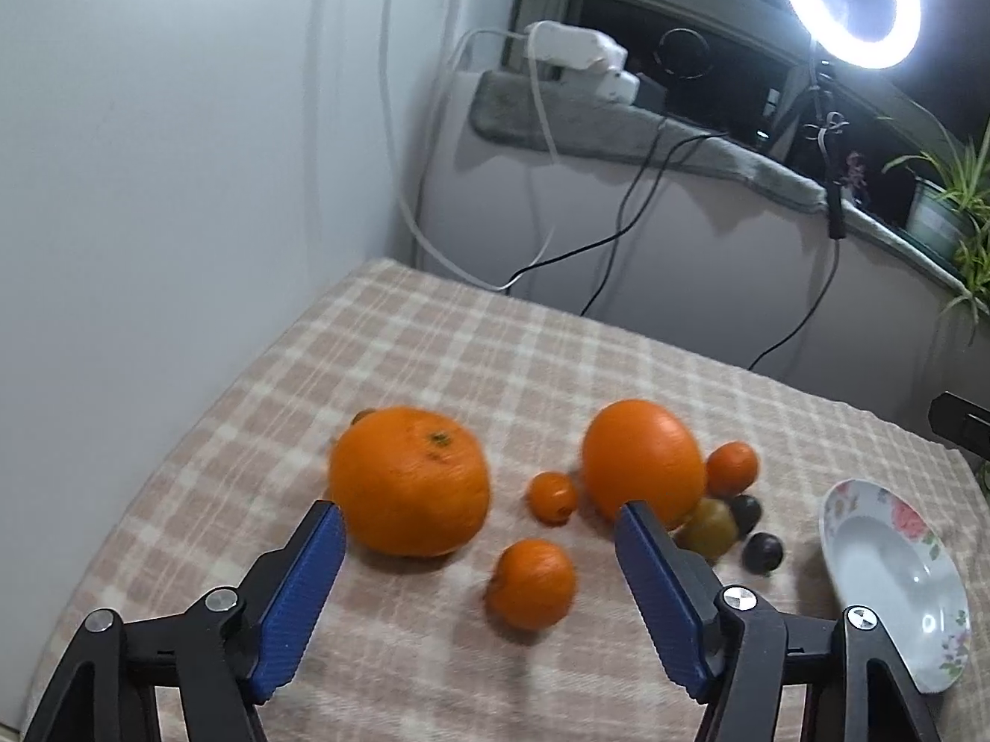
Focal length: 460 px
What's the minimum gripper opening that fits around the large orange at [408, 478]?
Looks like 6.9 cm.
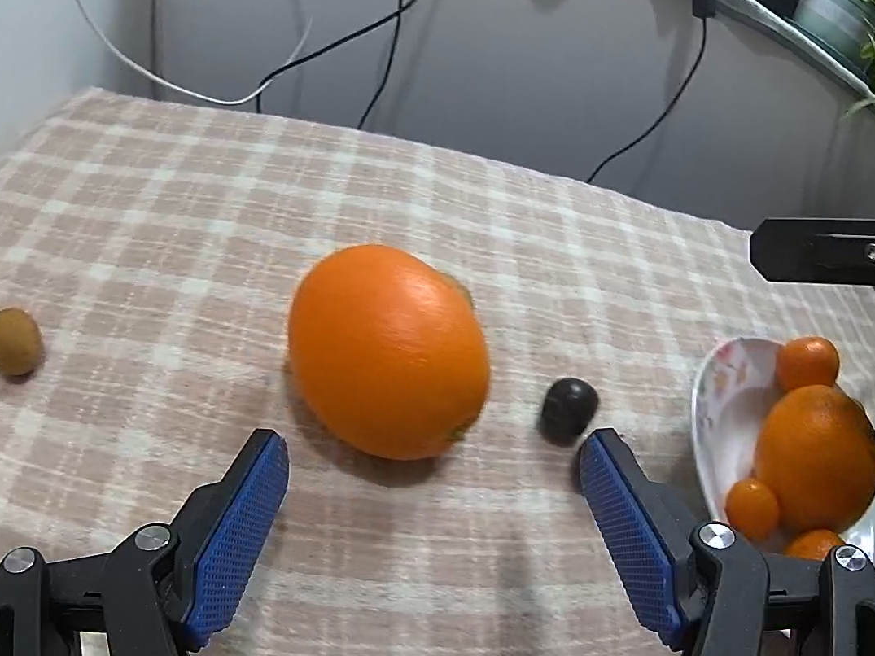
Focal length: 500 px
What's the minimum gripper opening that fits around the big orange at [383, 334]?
Looks like 6.3 cm.
